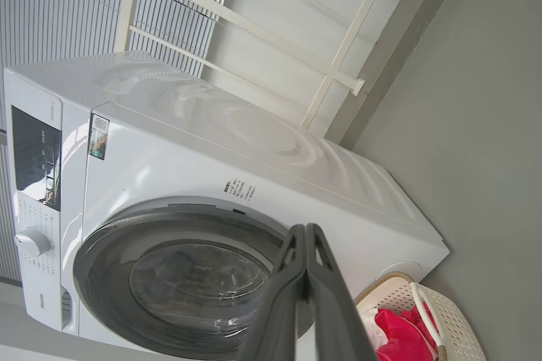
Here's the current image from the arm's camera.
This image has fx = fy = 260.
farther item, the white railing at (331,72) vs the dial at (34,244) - The white railing
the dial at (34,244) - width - 5.5 centimeters
